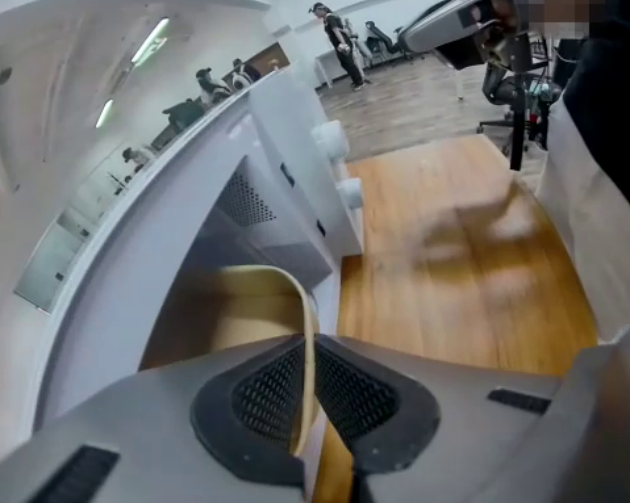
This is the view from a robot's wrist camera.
Can you tell me whether the spot at pixel (358, 240) or the spot at pixel (413, 137) is closer to the camera?
[a] the spot at pixel (358, 240) [b] the spot at pixel (413, 137)
a
Tell me the distance from the viewpoint to the spot at pixel (317, 283).
[a] 8.9 cm [b] 15.0 cm [c] 25.2 cm [d] 5.3 cm
c
how far away is the spot at pixel (339, 406) from the camera in this shot
[a] 24.2 cm [b] 8.5 cm [c] 14.3 cm [d] 41.0 cm
b
I want to know how far the spot at pixel (400, 177) is from the camera.
[a] 35.8 cm [b] 11.6 cm [c] 6.6 cm [d] 20.4 cm
a
Where along the depth axis is the spot at pixel (374, 185), counting from the camera?
[a] 72.9 cm [b] 275.8 cm [c] 37.5 cm [d] 141.7 cm
c
